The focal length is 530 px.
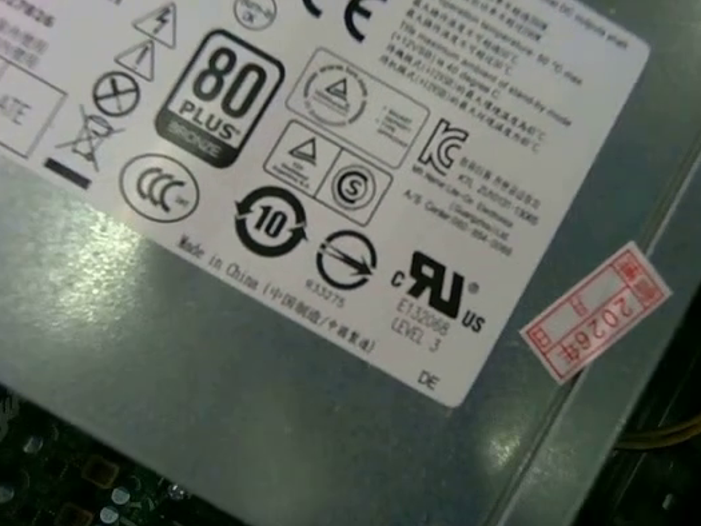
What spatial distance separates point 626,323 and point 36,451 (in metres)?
0.20

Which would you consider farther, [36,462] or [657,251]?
[36,462]

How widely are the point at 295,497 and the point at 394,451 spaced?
0.035 ft

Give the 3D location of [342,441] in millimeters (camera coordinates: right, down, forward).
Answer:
(-1, 18, 52)

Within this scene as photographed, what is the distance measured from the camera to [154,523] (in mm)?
187

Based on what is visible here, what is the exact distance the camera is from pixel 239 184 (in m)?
0.05

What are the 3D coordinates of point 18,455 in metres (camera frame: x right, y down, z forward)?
(-0.118, 0.068, 0.190)

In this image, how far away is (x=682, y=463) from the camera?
0.654 ft

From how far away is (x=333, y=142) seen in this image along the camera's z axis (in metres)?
0.05

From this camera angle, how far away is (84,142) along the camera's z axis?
0.172 ft

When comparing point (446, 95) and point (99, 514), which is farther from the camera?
point (99, 514)

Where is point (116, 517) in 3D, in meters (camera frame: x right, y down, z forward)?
(-0.081, 0.088, 0.184)

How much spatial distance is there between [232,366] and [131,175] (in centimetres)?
2.1

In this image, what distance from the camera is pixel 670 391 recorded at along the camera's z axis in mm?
203

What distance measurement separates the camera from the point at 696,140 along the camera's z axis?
0.176ft

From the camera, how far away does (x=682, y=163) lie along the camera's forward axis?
5.4cm

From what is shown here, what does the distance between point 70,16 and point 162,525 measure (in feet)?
0.60

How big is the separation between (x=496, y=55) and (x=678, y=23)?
0.067 feet

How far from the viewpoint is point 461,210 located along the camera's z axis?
5.3cm

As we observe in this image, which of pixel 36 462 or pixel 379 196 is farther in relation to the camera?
pixel 36 462
